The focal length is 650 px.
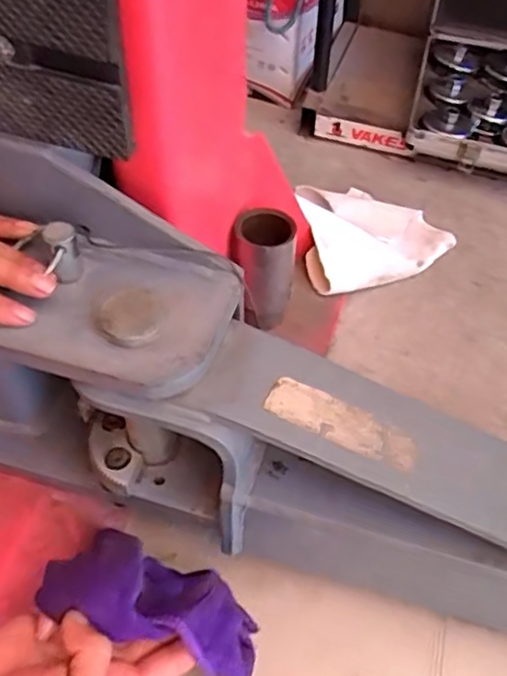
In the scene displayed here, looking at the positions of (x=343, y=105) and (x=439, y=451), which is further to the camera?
(x=343, y=105)

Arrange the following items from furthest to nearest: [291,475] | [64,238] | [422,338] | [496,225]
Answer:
[496,225]
[422,338]
[291,475]
[64,238]

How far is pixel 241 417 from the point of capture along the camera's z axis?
429 millimetres

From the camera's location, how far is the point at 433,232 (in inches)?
33.19

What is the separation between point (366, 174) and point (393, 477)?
63.1 cm

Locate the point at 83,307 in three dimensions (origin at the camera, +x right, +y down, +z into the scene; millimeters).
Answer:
(-114, -22, 453)

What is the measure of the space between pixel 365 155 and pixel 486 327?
0.367m

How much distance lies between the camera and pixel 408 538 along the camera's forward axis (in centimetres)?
45.9

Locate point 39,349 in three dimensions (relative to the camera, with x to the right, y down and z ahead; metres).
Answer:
(-0.134, 0.007, 0.429)

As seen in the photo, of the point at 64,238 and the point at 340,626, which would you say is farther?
the point at 340,626

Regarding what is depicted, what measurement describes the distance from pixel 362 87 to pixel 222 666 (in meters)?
0.870

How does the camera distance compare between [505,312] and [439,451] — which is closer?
[439,451]

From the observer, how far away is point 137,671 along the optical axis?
434 millimetres

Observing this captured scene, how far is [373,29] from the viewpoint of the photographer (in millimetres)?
1154

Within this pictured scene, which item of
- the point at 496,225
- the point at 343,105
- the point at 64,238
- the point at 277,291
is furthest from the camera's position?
the point at 343,105

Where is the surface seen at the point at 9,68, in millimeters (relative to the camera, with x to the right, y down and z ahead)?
(-145, -163, 401)

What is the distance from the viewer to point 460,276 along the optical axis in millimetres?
800

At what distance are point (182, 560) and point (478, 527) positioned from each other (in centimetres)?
26.1

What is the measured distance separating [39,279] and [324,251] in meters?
0.390

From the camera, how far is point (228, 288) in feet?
1.556

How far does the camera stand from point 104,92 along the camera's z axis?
1.275ft

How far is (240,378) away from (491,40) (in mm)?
923

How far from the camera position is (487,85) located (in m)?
0.989
